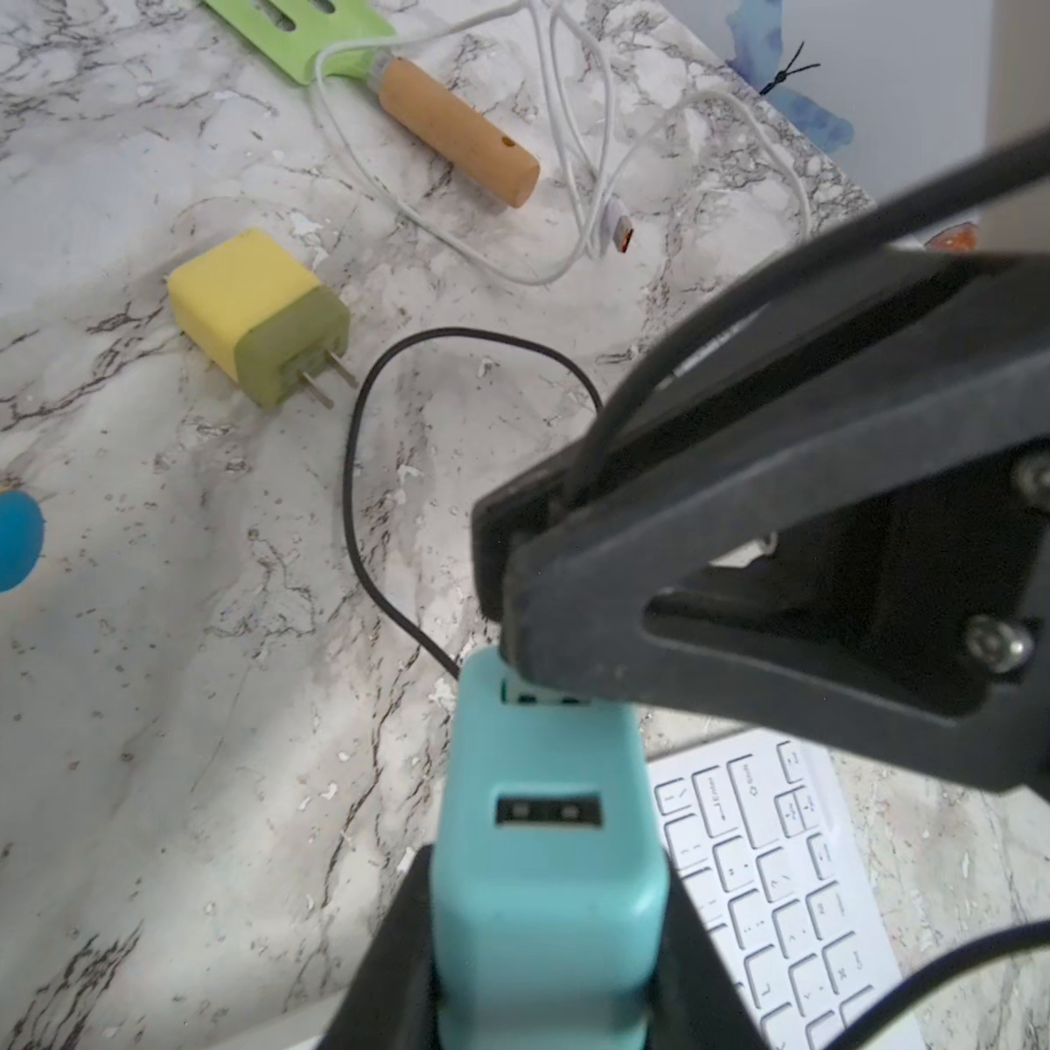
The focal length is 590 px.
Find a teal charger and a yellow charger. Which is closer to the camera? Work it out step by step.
Teal charger: pixel (551, 872), depth ≈ 6.3 cm
Yellow charger: pixel (254, 308), depth ≈ 19.3 cm
Compare the depths: 6.3 < 19.3
Closer to the camera: teal charger
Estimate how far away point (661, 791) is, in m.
0.216
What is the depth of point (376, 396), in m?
0.229
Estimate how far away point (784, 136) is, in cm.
40.6
